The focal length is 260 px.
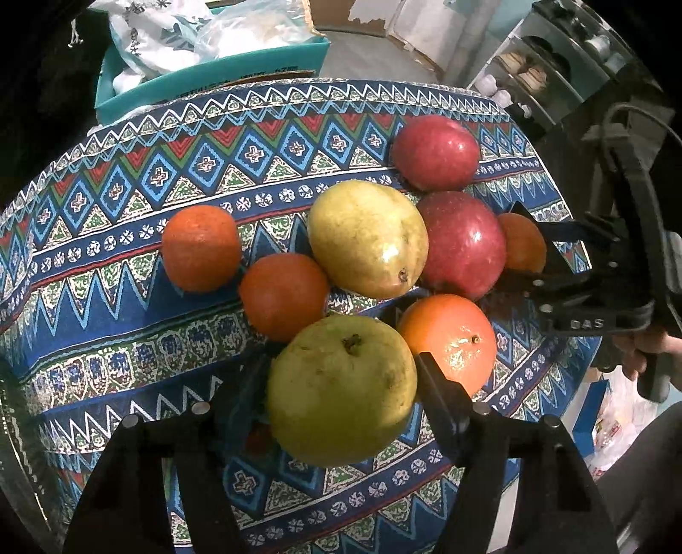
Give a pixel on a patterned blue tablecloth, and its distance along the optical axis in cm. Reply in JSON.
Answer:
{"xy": [128, 298], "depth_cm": 11.9}

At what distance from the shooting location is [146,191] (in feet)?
0.45

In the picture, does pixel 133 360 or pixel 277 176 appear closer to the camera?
pixel 133 360

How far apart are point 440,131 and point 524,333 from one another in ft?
0.63

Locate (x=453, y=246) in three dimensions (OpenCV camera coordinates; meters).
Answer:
(0.067, -0.024, 0.142)

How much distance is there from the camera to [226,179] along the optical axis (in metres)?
0.16

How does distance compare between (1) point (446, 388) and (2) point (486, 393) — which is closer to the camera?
(1) point (446, 388)

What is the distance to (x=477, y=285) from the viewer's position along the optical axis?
14.7 cm

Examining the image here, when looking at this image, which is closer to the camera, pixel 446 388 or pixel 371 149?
pixel 446 388

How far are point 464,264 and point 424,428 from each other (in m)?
0.11

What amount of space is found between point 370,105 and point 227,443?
0.27m

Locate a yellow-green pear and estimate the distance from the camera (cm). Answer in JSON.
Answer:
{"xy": [341, 393], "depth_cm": 7.9}

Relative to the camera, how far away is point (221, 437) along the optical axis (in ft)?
0.21

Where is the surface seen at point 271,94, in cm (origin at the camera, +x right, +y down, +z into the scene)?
(-5.6, -16.0, 16.9)

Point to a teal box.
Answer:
[205, 76]

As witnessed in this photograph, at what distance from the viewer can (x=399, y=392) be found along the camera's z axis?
8.5 cm

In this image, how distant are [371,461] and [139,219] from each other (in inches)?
8.53

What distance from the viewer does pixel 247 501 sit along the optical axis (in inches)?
4.18

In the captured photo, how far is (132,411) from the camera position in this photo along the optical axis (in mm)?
99

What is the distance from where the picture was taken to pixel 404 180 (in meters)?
0.21
